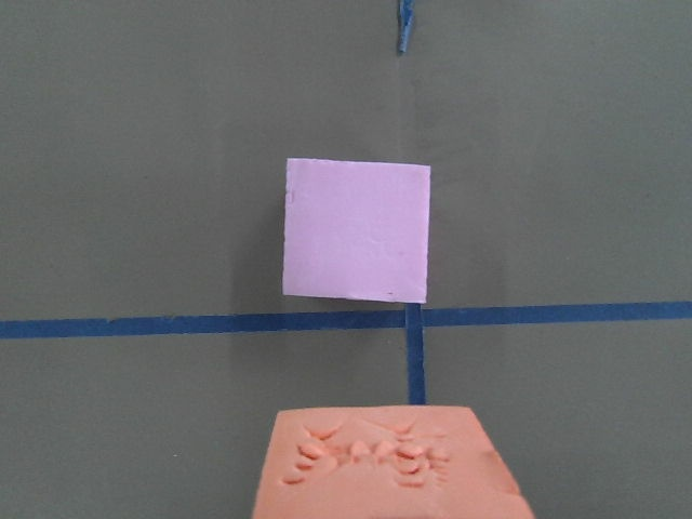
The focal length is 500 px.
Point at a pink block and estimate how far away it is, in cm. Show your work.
Location: (357, 215)
Opposite edges: (285, 228), (427, 233)
Size in pixels = √((427 − 285)² + (233 − 228)²) = 142 px
Real size ≈ 6.1 cm
Depth = focal length × real size / size in pixels = 500 × 6.1 / 142 = 21.5 cm
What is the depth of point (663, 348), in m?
0.281
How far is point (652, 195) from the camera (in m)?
0.280
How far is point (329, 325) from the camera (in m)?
0.276
